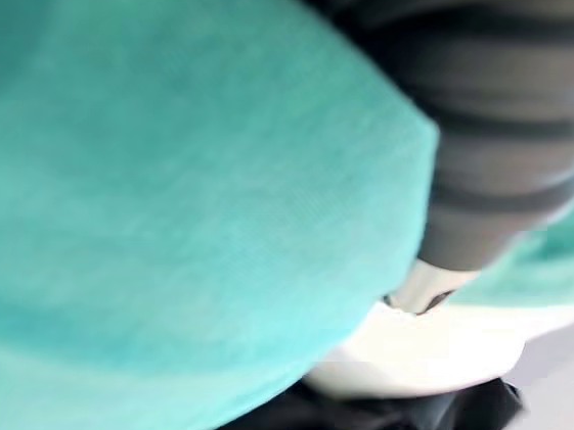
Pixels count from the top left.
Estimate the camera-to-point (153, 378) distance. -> ~61 mm
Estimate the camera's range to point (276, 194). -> ~55 mm
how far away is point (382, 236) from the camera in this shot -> ~66 mm
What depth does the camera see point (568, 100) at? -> ~54 mm
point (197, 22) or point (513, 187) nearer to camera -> Point (197, 22)
